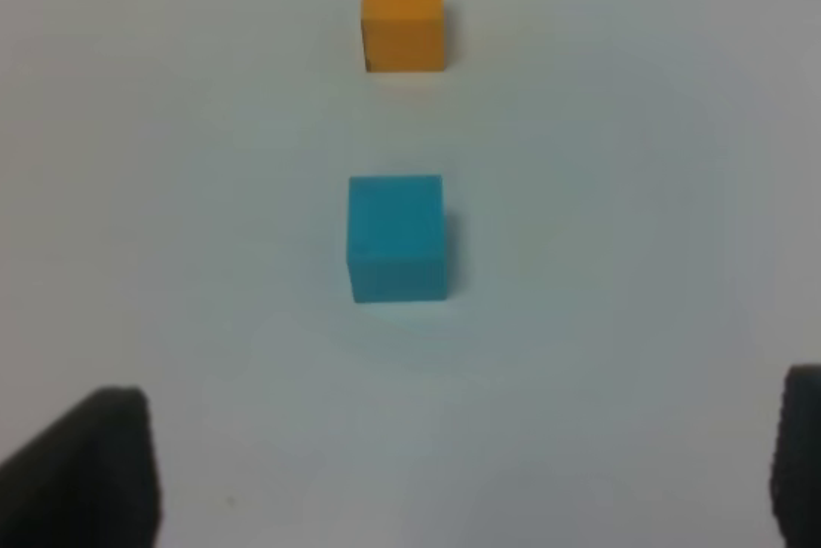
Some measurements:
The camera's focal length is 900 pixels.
Operator: fingertips to the orange block at [401, 12], forward component along the tool axis only? A rough figure will do. Tell me briefly.
Robot: About 36 centimeters.
Operator: Robot, how far forward along the approach axis is the blue block at [395, 213] from your fingertips? A rough figure will do. Tell me briefly.
Robot: Approximately 25 centimeters.
